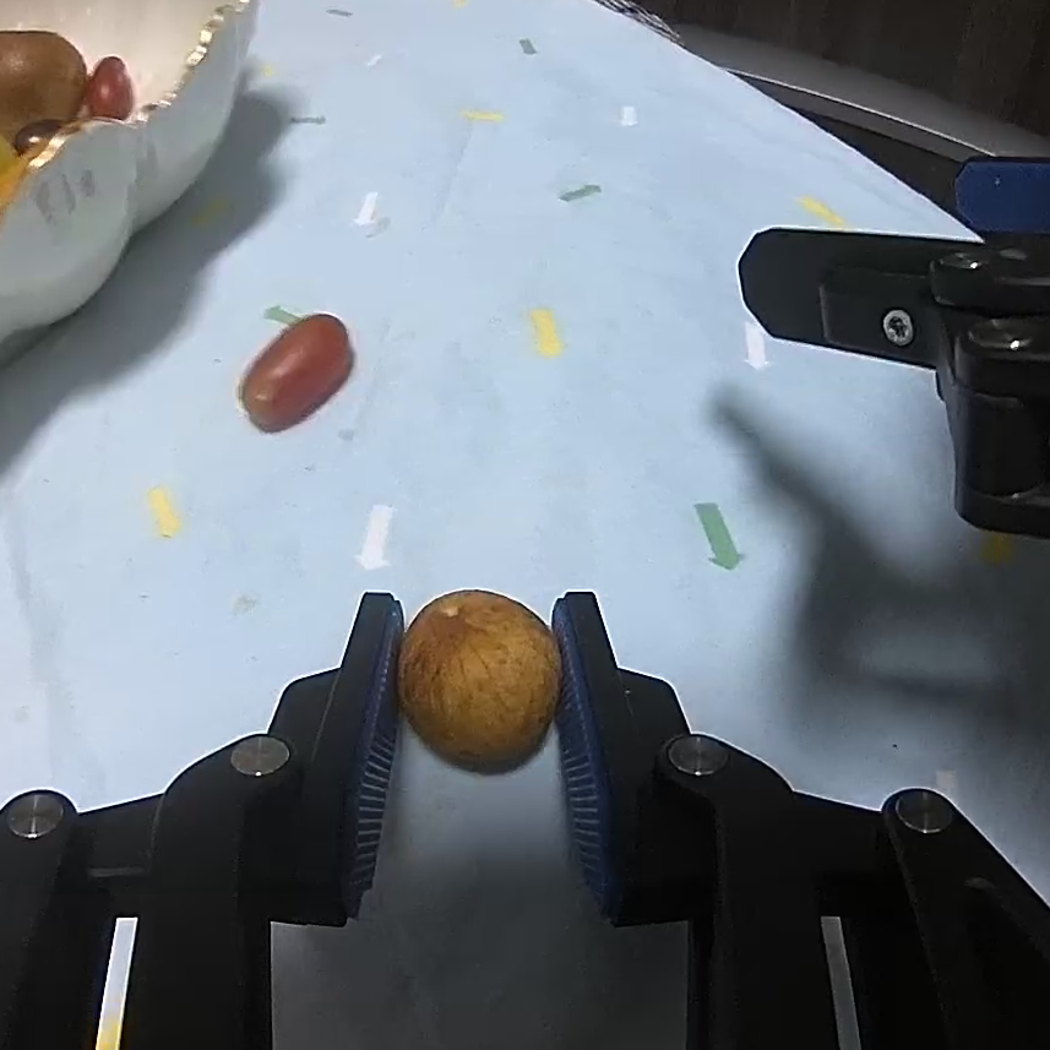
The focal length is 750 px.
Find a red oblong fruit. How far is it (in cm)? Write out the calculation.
Position in the image: (299, 354)
Edges: (249, 421), (345, 326)
Apparent size = sqrt((345 - 249)^2 + (421 - 326)^2) = 135 px
Physical size: about 3.1 cm
Distance from the camera = focal length * physical size / apparent size = 750 * 3.1 / 135 = 17.2 cm
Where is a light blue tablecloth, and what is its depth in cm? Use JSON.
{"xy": [119, 634], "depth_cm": 13.5}
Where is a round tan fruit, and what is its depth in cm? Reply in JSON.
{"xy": [480, 679], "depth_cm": 10.0}
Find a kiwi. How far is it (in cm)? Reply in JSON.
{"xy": [17, 82], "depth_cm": 23.0}
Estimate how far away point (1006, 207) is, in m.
0.14
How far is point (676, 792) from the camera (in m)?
0.07
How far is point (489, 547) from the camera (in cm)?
14.2
